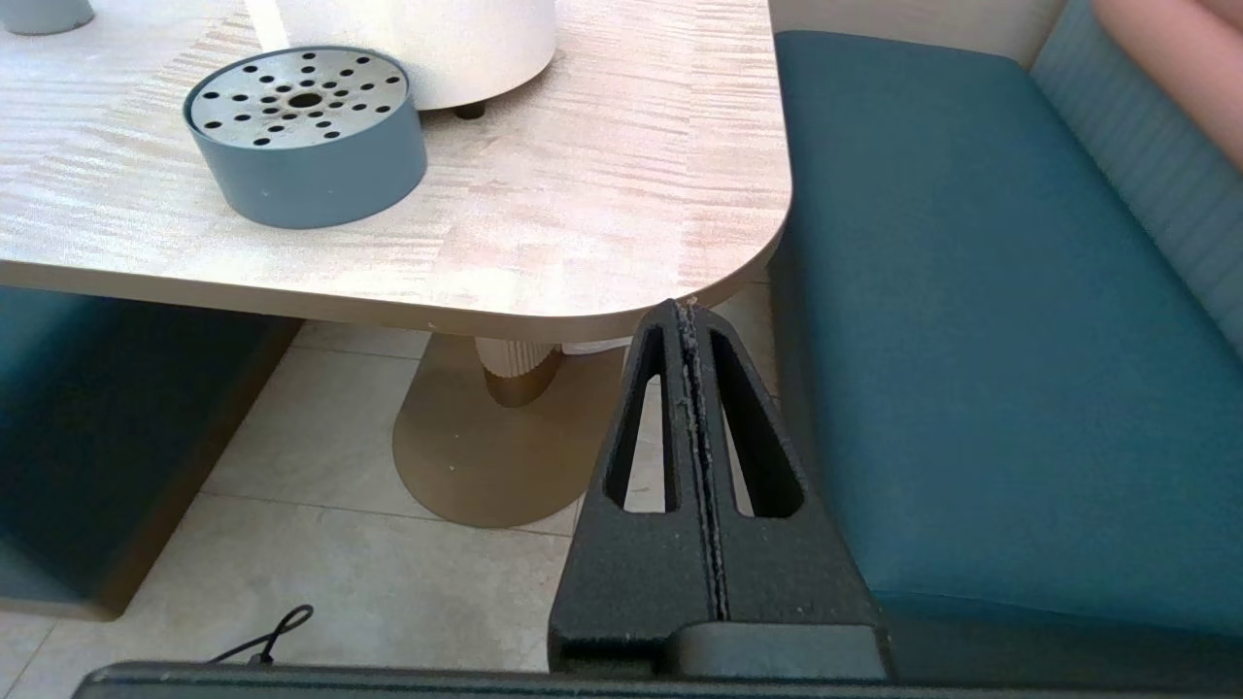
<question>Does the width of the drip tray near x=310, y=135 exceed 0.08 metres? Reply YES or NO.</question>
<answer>YES.</answer>
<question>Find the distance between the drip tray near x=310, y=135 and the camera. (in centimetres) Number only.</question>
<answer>33.0</answer>
